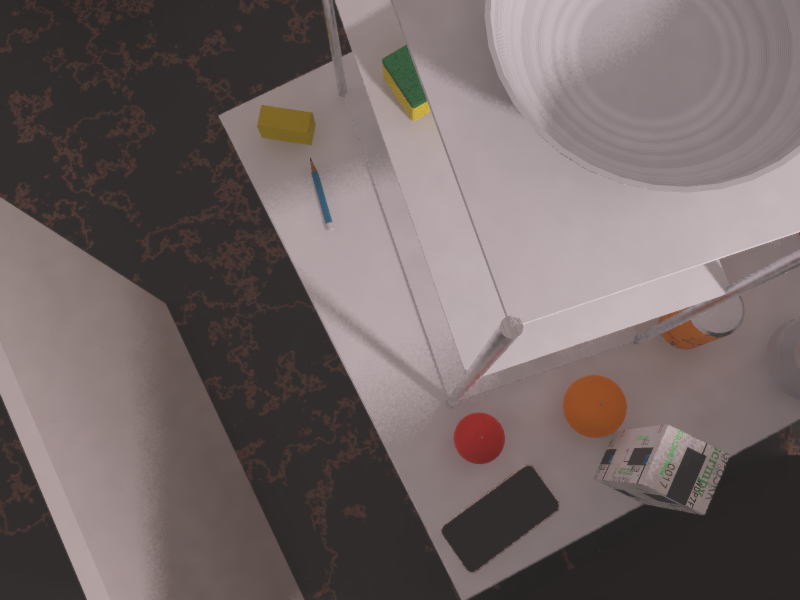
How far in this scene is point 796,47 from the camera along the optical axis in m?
0.456

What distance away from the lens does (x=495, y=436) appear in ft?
3.315

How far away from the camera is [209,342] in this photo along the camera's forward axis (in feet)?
5.989

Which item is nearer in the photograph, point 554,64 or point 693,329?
point 554,64

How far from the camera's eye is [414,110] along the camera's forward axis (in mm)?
776

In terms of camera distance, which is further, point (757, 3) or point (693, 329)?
point (693, 329)

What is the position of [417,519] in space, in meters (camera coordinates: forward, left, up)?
(1.753, -0.037, -0.459)

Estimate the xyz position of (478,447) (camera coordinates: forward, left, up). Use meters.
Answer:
(1.006, -0.094, -0.177)

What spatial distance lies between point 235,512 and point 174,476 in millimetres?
297

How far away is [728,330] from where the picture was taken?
37.95 inches

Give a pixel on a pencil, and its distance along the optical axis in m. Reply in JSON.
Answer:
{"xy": [321, 197], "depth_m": 1.115}

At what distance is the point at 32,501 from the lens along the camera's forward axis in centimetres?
176.5

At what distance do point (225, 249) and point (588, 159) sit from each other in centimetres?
150.8

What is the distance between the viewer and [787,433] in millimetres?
1780

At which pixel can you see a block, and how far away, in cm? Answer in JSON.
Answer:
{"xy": [286, 125], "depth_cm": 109.9}

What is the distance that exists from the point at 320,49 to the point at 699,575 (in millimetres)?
1368

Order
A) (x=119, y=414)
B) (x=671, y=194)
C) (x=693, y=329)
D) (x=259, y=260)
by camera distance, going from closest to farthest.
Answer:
(x=671, y=194), (x=693, y=329), (x=119, y=414), (x=259, y=260)

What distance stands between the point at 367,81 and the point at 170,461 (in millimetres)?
711

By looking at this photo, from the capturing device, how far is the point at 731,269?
110.2cm
